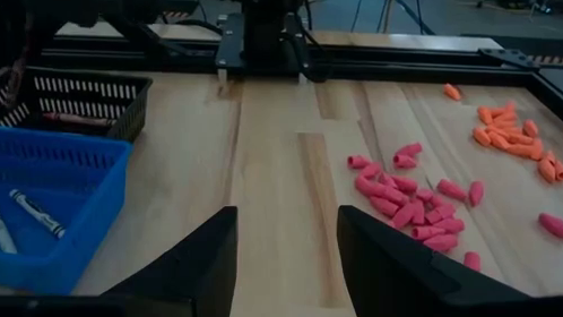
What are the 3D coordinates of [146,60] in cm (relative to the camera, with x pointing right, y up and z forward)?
(-18.4, 13.3, 48.7)

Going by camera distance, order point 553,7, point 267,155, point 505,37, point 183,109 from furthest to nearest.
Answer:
point 553,7, point 505,37, point 183,109, point 267,155

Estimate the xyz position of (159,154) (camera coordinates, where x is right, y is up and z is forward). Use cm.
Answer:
(-12.1, 0.4, 35.8)

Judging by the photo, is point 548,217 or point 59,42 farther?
point 59,42

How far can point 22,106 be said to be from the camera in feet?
1.218

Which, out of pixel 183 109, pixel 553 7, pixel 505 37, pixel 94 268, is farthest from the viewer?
pixel 553 7

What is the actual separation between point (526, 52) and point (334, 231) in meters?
3.236

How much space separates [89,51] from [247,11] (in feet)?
0.770

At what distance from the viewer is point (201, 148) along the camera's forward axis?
370 mm

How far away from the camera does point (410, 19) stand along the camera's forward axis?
318.2 cm

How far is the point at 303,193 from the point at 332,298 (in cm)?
10.3

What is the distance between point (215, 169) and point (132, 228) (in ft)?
0.312

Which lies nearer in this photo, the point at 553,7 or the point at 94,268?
the point at 94,268

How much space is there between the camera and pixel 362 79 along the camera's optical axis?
513 millimetres

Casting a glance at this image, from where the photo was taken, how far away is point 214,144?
1.241 feet

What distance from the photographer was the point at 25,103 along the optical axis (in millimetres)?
375

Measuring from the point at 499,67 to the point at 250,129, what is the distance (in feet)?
1.230

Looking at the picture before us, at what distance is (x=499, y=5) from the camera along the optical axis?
375.8 centimetres

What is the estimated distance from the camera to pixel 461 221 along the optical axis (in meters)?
0.306

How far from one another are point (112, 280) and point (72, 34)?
0.437 meters

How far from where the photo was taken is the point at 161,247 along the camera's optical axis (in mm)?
272

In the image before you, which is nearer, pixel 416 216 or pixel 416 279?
pixel 416 279

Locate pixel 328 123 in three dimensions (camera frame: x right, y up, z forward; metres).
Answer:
(0.052, 0.039, 0.422)
